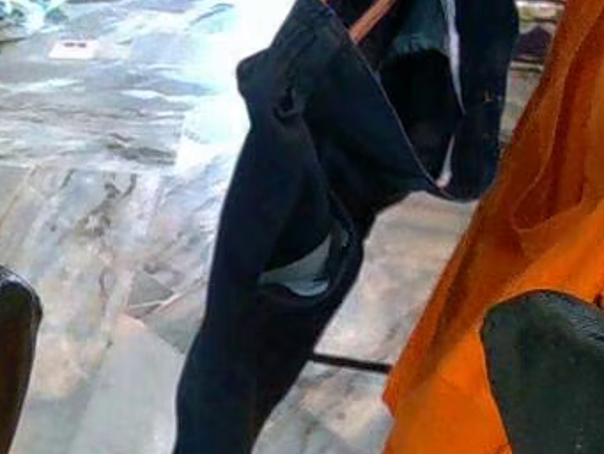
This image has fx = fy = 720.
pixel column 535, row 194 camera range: 49.8 cm
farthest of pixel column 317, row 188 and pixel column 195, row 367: pixel column 195, row 367
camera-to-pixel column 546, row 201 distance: 49.3 cm
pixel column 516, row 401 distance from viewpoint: 9.9 cm
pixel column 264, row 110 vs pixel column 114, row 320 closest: pixel column 264, row 110
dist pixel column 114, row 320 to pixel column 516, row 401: 115.6 cm
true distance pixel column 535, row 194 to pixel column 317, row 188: 17.6 cm
